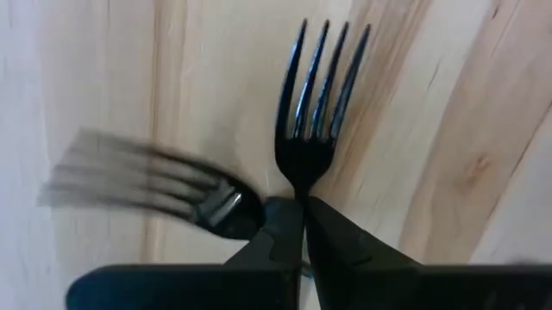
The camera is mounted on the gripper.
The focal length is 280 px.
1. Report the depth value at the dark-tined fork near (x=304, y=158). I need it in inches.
~3.6in.
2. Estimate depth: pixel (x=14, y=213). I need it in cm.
~9.1cm.
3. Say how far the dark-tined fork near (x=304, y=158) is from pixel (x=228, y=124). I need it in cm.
~2.6cm.
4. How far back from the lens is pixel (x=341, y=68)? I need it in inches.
~3.2in.
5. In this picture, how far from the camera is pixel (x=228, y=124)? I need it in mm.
~85mm.
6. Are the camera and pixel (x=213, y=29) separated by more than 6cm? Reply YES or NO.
YES.
